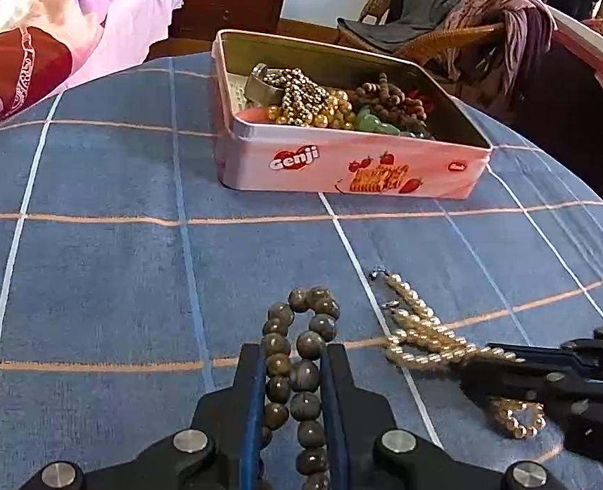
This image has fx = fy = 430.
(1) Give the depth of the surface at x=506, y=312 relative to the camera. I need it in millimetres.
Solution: Close to 243 mm.
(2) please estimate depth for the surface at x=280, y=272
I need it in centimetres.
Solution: Around 22.5 cm.
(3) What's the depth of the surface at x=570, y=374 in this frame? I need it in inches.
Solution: About 5.6 in from the camera.
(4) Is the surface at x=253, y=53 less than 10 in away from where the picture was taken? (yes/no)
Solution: no
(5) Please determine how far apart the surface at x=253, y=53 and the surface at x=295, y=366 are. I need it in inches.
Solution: Just about 12.0 in.
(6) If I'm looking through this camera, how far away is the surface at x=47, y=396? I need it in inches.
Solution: The surface at x=47, y=396 sits about 5.5 in away.
